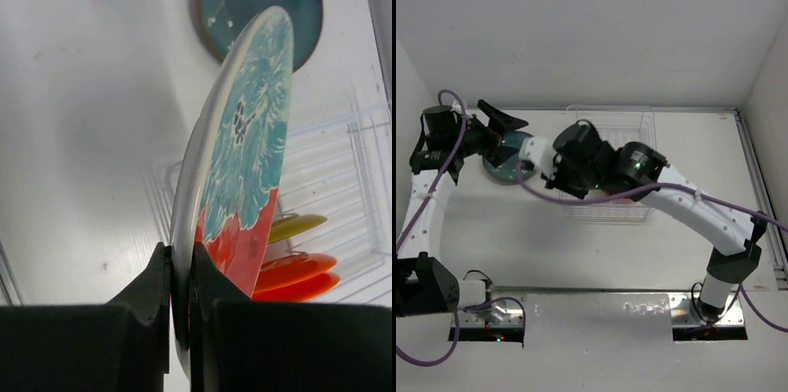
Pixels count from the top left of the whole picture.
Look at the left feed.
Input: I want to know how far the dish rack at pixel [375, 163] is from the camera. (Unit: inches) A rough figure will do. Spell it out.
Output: Twenty-four inches.
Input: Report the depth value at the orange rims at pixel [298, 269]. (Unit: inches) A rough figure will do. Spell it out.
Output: Sixteen inches.
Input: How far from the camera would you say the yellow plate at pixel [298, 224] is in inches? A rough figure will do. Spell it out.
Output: Seventeen inches.
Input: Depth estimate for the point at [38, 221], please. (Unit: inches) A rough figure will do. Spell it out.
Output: Seventeen inches.
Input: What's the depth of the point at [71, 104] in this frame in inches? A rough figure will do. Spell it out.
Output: Seventeen inches.
